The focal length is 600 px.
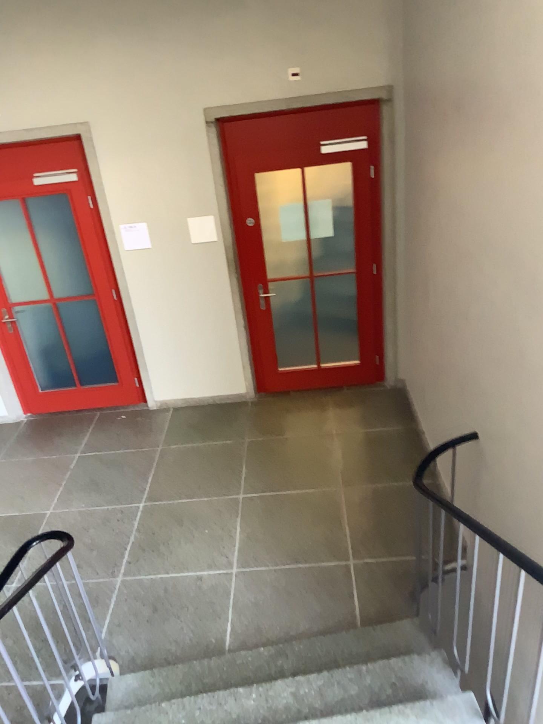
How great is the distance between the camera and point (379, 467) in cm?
444

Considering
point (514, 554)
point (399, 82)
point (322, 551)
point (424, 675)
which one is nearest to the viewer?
point (514, 554)

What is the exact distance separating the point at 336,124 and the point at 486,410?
8.44 ft

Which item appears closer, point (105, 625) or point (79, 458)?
point (105, 625)

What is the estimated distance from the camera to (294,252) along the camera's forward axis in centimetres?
495

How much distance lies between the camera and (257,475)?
4.54m

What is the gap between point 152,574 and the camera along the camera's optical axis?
376 cm

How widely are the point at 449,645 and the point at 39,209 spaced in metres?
4.19

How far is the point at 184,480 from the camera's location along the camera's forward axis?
4555 mm

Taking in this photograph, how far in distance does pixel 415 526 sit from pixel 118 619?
1793 millimetres

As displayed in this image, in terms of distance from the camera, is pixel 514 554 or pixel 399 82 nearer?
pixel 514 554

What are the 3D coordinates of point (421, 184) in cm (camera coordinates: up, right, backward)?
(114, 96, -389)

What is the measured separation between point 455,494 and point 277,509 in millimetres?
1257

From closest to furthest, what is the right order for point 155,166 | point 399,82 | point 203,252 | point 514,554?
point 514,554 < point 399,82 < point 155,166 < point 203,252

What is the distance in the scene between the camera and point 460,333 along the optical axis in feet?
10.7

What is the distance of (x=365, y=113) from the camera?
173 inches

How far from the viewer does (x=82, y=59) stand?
13.8 ft

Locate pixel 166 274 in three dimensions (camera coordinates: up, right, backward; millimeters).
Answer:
(705, -872, -4949)

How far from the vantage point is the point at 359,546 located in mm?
3773

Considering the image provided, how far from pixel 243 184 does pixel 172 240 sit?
725 mm

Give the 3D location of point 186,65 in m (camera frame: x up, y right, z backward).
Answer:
(2.06, -0.60, -4.20)

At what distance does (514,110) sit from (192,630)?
9.81 ft

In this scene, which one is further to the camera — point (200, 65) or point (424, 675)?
point (200, 65)
